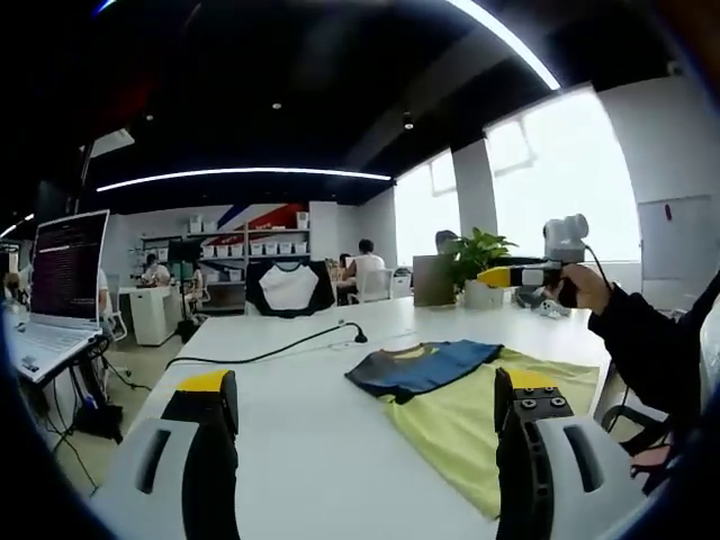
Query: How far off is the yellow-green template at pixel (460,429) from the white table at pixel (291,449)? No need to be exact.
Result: 0.22 m
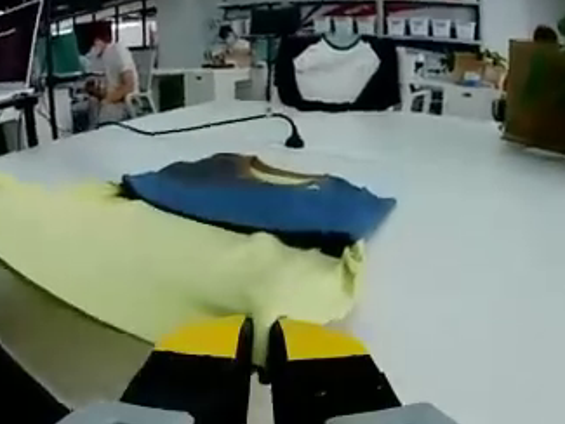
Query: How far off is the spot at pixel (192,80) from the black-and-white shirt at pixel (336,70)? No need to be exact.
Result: 2.73 m
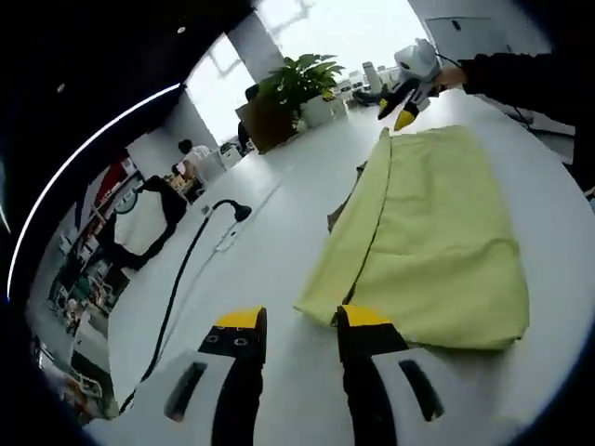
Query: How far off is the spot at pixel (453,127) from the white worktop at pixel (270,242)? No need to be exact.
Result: 0.38 m
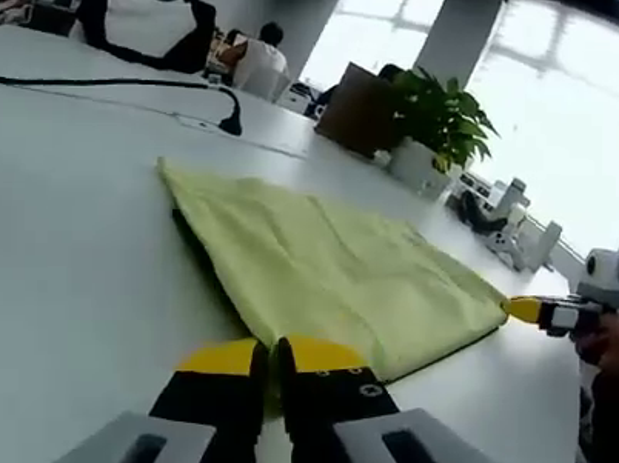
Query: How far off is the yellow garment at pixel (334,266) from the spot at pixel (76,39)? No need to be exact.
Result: 0.96 m
